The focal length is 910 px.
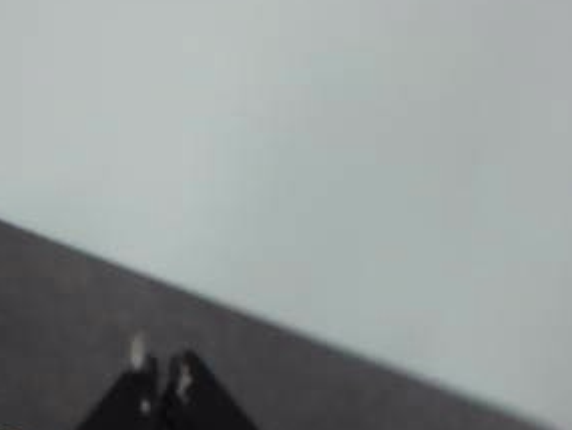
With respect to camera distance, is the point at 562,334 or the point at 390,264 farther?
the point at 562,334

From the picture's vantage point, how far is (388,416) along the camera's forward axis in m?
0.95

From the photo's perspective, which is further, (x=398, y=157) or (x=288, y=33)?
(x=398, y=157)

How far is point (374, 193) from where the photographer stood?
92.5cm

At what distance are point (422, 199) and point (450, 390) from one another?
0.29m

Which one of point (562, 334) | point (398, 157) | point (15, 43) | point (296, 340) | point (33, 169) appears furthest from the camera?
point (562, 334)

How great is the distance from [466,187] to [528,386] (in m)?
0.33

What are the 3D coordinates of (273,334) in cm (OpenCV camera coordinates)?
(-1.3, 12.3, 95.3)

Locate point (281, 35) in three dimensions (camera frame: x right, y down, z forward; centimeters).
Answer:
(-0.3, -15.6, 79.2)

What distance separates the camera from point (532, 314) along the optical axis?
3.612 ft

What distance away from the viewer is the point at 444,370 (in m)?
1.11

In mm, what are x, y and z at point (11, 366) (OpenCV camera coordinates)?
(-195, 108, 636)

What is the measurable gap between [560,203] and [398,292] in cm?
19.4

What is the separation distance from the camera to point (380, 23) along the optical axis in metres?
0.82

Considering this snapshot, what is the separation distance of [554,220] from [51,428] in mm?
624

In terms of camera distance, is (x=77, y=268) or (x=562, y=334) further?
(x=562, y=334)

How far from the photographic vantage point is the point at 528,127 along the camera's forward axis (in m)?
0.94

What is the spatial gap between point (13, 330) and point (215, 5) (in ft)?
1.03

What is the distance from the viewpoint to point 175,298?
886mm

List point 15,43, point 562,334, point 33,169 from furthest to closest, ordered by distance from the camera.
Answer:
point 562,334 → point 33,169 → point 15,43

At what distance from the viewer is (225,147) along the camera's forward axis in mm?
837

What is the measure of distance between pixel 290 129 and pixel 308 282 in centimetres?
18.7

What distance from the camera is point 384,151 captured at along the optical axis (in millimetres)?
900
